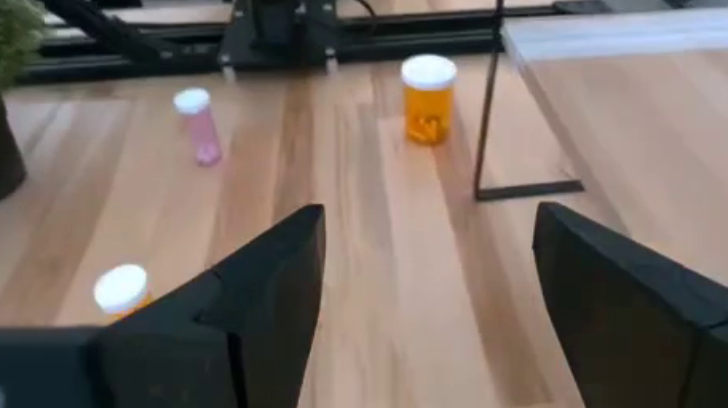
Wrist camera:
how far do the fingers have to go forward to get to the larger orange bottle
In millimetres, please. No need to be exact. Approx. 314 millimeters.
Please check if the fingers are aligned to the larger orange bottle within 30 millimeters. no
